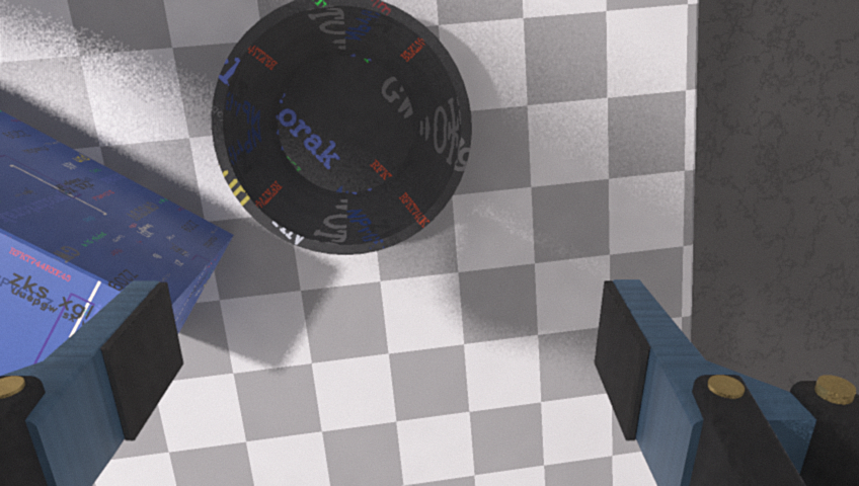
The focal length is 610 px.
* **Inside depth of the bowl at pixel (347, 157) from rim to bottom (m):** 0.032
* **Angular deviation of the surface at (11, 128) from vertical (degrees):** 0
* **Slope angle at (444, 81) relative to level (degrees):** 69
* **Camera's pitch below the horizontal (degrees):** 75
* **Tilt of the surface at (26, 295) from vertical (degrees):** 90
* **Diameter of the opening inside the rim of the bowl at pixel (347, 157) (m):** 0.092
